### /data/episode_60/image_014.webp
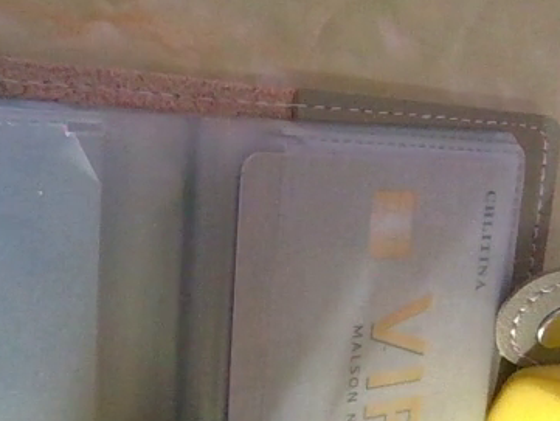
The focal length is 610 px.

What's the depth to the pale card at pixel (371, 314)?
10.1 cm
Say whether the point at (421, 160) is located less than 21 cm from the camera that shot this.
yes
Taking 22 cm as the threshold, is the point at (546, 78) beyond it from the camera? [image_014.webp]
no
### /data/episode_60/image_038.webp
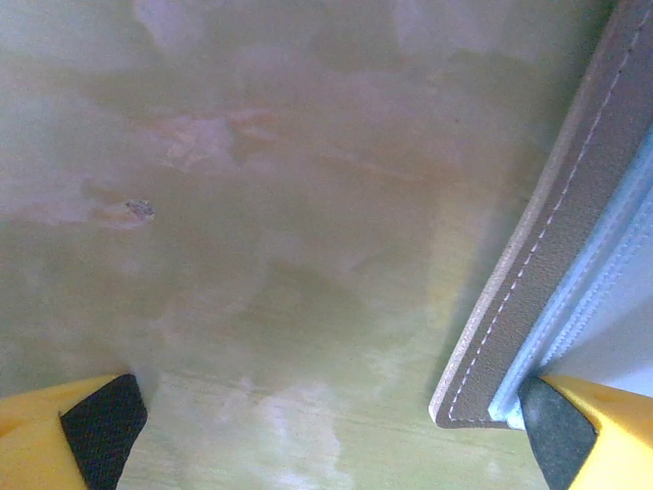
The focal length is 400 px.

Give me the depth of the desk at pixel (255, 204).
7.4 cm
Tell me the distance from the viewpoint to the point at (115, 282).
7.9 cm
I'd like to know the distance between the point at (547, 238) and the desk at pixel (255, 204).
5.6 cm
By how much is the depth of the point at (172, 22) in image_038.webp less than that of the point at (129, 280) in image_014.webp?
2.2 cm
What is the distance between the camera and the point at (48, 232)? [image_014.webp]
7.6 cm
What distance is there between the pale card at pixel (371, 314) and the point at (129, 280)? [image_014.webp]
4.1 cm
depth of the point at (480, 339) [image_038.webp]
8.7 cm
